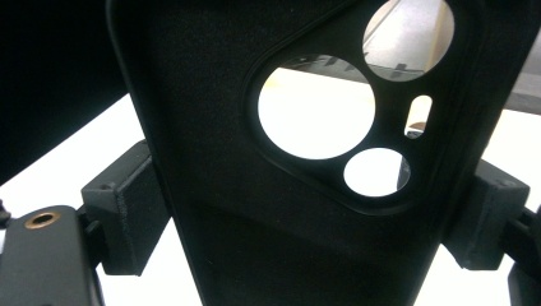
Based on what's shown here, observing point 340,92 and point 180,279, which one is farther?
point 340,92

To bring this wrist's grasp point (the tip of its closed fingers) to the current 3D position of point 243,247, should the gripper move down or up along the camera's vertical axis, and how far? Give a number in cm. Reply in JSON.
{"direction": "down", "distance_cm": 2.3}

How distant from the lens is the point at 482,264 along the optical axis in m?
0.074

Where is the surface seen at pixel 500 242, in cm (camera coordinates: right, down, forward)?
(6.1, 2.4, 7.2)

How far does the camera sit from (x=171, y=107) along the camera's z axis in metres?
0.070

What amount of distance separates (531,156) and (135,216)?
1.366 ft

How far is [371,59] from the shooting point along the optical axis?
164.3cm

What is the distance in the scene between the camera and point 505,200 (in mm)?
69

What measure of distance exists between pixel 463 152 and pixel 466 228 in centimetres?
2.3

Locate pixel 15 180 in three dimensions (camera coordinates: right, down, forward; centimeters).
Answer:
(-43.0, 4.7, 46.7)

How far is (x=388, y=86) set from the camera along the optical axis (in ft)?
0.210

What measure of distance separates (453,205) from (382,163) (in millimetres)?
281

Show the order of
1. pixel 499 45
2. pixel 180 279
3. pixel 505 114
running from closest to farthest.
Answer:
pixel 499 45, pixel 180 279, pixel 505 114

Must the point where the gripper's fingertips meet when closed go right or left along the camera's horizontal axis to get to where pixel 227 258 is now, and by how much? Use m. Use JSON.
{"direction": "left", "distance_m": 0.022}

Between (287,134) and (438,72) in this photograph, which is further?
(287,134)

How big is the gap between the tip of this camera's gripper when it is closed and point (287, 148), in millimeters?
281

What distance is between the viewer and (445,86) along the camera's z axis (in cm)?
6.3

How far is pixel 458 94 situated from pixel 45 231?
100mm

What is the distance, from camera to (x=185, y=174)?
77mm

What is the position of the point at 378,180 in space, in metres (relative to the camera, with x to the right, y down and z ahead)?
(0.128, 0.033, 0.328)

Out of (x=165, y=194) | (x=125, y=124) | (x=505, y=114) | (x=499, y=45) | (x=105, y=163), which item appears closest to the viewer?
(x=499, y=45)

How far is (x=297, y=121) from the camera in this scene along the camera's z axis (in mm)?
424

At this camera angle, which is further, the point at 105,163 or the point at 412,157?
the point at 105,163

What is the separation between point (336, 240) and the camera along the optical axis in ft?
0.269

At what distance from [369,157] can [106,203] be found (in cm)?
33.0

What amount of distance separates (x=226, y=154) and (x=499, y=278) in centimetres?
29.0

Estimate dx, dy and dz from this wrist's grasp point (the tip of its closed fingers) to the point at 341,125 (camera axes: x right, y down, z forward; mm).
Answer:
(94, -46, 288)
